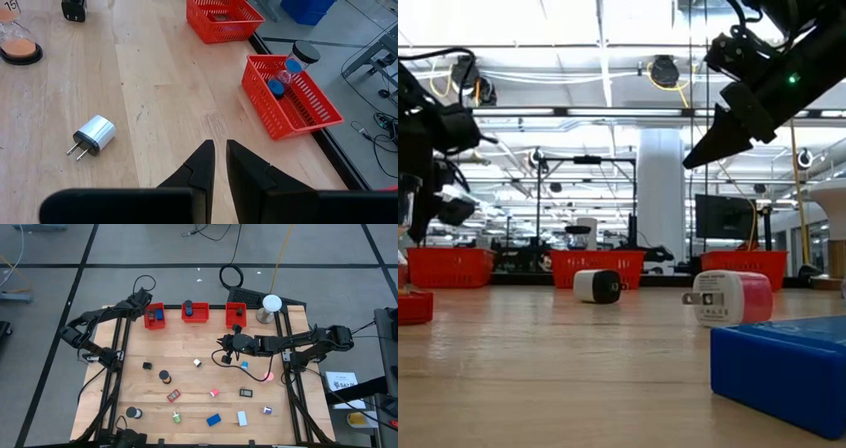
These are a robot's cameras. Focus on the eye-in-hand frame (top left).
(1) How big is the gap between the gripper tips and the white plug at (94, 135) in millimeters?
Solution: My estimate: 164 millimetres.
